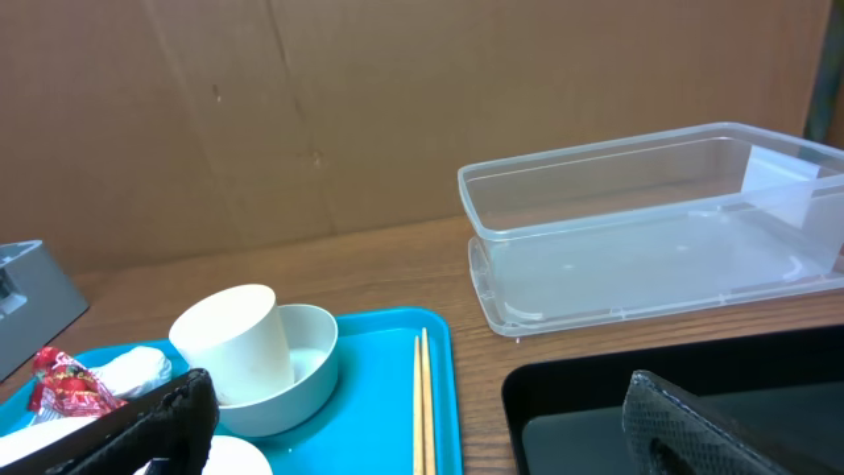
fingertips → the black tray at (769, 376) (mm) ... 305
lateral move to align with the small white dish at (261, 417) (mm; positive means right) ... -111
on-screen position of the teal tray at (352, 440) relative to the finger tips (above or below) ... below
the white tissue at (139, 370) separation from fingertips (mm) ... 383
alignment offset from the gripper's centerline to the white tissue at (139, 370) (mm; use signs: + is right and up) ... (-248, -193)
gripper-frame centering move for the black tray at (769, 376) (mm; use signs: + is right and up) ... (232, -131)
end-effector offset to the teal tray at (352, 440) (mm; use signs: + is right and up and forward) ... (-49, -193, 149)
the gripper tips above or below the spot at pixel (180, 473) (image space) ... above
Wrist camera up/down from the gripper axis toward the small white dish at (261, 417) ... down
